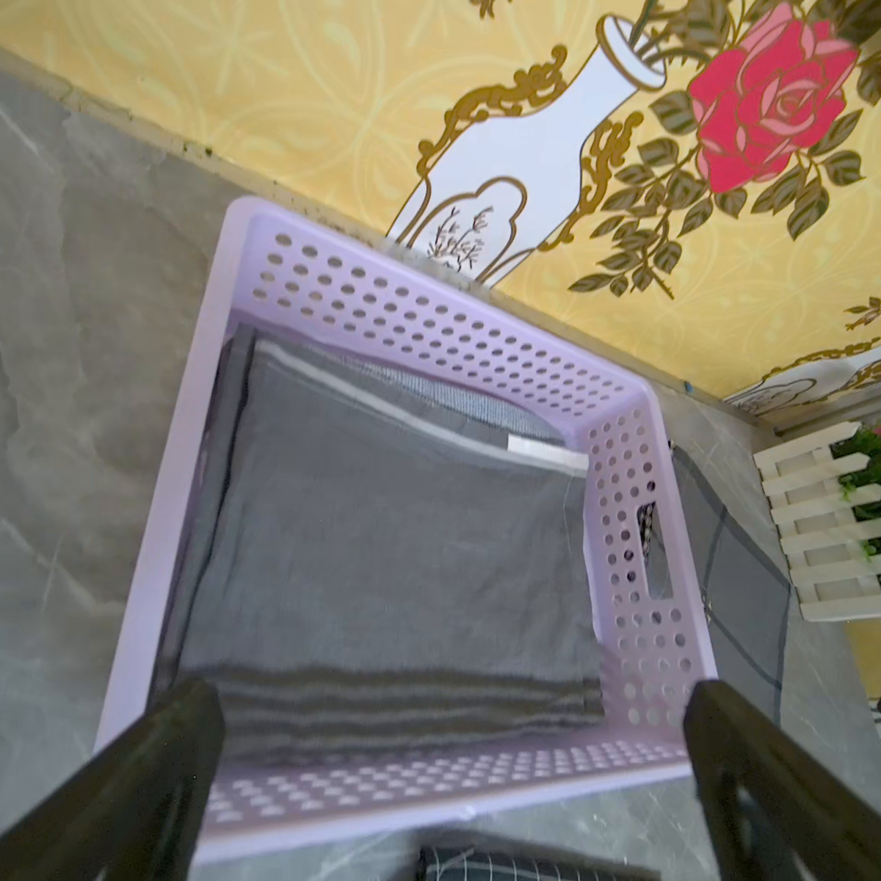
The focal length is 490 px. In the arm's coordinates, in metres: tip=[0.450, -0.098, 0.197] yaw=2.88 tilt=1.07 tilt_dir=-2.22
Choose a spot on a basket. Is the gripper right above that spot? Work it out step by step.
Basket: pixel (297, 280)
Spot straight below the gripper: (230, 704)
Gap right in the image ~ -0.008 m (as if seen from straight overhead; perspective puts the point's pixel right of the landing spot)
Gap up in the image ~ 0.209 m
Image right, in the arm's axes = (cos(yaw), sin(yaw)) = (cos(2.88), sin(2.88)) = (-0.966, 0.259)
Image up, in the arm's axes = (-sin(yaw), cos(yaw)) = (-0.259, -0.966)
Move = gap right * image right + gap up * image up = -0.008 * (-0.966, 0.259) + 0.209 * (-0.259, -0.966) = (-0.046, -0.204) m
Target = tip + move = (0.450, -0.098) + (-0.046, -0.204) = (0.404, -0.302) m
Distance to move = sqrt((-0.046)**2 + (-0.204)**2) = 0.209 m
Lined up (within 0.02 m)? 0.209 >= 0.02, so no
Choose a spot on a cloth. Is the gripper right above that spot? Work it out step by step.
Cloth: pixel (380, 616)
Spot straight below the gripper: (230, 704)
Gap right in the image ~ 0.070 m
Gap up in the image ~ 0.039 m
Image right, in the arm's axes = (cos(yaw), sin(yaw)) = (cos(2.88), sin(2.88)) = (-0.966, 0.259)
Image up, in the arm's axes = (-sin(yaw), cos(yaw)) = (-0.259, -0.966)
Move = gap right * image right + gap up * image up = 0.070 * (-0.966, 0.259) + 0.039 * (-0.259, -0.966) = (-0.078, -0.020) m
Target = tip + move = (0.450, -0.098) + (-0.078, -0.020) = (0.372, -0.118) m
Distance to move = sqrt((-0.078)**2 + (-0.020)**2) = 0.081 m
Lined up (within 0.02 m)? 0.081 >= 0.02, so no
